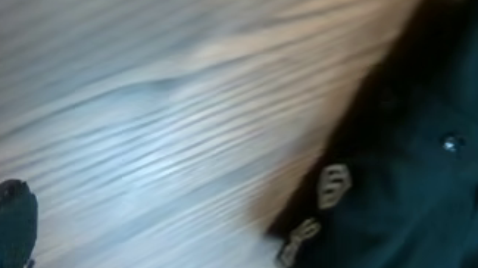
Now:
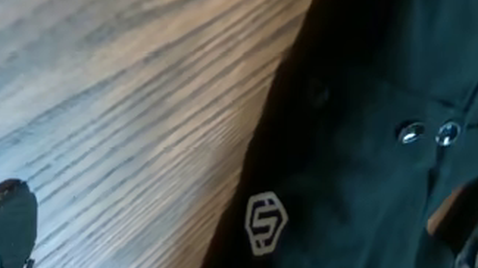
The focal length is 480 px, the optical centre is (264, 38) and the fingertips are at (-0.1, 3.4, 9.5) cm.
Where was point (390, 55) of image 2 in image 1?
[447, 82]
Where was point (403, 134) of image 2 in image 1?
[446, 142]
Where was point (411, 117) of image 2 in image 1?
[455, 130]
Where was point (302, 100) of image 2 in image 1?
[377, 102]
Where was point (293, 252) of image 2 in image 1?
[347, 209]
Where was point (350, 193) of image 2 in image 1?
[398, 176]
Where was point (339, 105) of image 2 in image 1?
[402, 110]
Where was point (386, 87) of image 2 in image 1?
[438, 104]
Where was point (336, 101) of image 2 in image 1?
[402, 108]
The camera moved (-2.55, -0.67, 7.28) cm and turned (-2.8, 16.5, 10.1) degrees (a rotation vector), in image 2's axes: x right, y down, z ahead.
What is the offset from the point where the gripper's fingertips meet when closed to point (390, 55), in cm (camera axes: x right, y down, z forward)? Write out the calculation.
Match in image 1: (447, 82)
Lens distortion: small
Corrected for the turn = (447, 82) rotated by (2.8, -16.5, -10.1) degrees = (304, 37)
Disparity in x = 304 - 390 = -86 px
Pixels from centre = 304 - 264 = 40 px
Depth = (focal length * move right - pixels from centre * move ahead) / disparity = (480 * (-2.55) - 40 * 7.28) / (-86) = (-1224 - 291.2) / (-86) = -1515.2 / (-86) = 17.6 cm
Right of the camera = (x - centre x) * depth / focal length = (390 - 264) * 17.6 / 480 = 4.6 cm
Down from the camera = (y - centre y) * depth / focal length = (55 - 38) * 17.6 / 480 = 0.6 cm
From the fingertips = (right, down, depth) - fingertips = (4.6, 0.6, 17.6) - (-0.1, 3.4, 9.5) = (4.7, -2.8, 8.1) cm
Between the fingers? no
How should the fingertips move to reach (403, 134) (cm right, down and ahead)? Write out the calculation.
Match in image 1: (446, 142)
Lens distortion: small
Corrected for the turn = (446, 142) rotated by (2.8, -16.5, -10.1) degrees = (312, 92)
Disparity in x = 312 - 403 = -91 px
Pixels from centre = 312 - 264 = 48 px
Depth = (focal length * move right - pixels from centre * move ahead) / disparity = (480 * (-2.55) - 48 * 7.28) / (-91) = (-1224 - 349.44) / (-91) = -1573.44 / (-91) = 17.3 cm
Right of the camera = (x - centre x) * depth / focal length = (403 - 264) * 17.3 / 480 = 5.0 cm
Down from the camera = (y - centre y) * depth / focal length = (134 - 38) * 17.3 / 480 = 3.5 cm
From the fingertips = (right, down, depth) - fingertips = (5.0, 3.5, 17.3) - (-0.1, 3.4, 9.5) = (5.1, 0.1, 7.8) cm
Between the fingers? no
